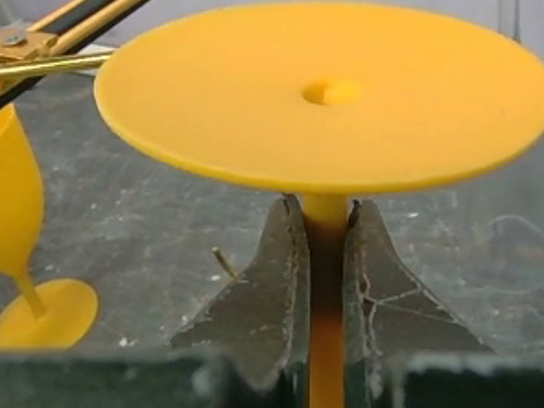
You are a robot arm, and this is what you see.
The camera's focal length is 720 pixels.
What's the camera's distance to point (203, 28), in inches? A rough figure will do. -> 5 inches
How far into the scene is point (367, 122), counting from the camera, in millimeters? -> 106 millimeters
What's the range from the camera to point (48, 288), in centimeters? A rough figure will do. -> 55 centimeters
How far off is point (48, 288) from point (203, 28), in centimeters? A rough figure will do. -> 45 centimeters
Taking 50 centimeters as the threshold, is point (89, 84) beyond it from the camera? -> yep
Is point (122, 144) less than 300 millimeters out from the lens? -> nope
